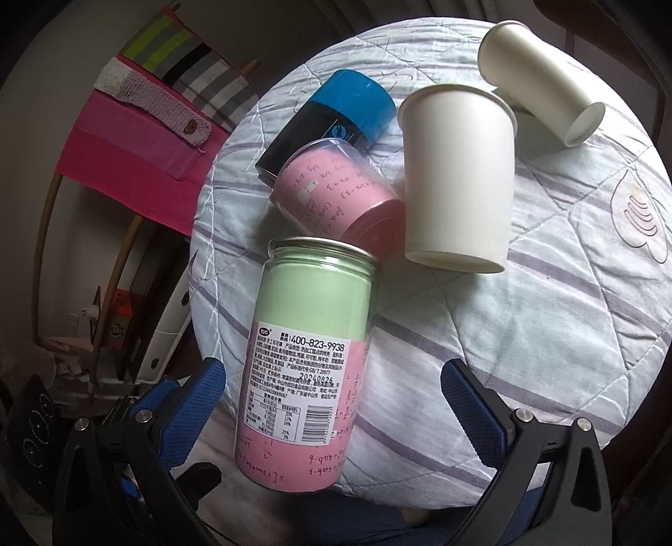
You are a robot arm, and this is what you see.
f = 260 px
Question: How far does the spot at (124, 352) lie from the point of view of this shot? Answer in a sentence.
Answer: Looking through the camera, the spot at (124, 352) is about 125.6 centimeters away.

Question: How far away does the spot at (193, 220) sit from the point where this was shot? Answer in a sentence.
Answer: Seen from the camera, the spot at (193, 220) lies at a depth of 32.5 centimeters.

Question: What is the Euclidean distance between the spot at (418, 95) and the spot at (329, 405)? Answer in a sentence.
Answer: The straight-line distance between the spot at (418, 95) and the spot at (329, 405) is 16.2 centimeters.

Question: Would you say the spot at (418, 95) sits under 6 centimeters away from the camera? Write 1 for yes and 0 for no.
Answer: 0

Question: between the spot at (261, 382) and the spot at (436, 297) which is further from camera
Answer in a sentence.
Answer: Looking at the spot at (261, 382) and the spot at (436, 297), the one further back is the spot at (436, 297).

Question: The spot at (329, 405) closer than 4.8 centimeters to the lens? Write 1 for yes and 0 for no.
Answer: 0

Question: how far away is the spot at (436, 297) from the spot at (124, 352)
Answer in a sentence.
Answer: The real-world distance between the spot at (124, 352) and the spot at (436, 297) is approximately 184.4 centimeters.

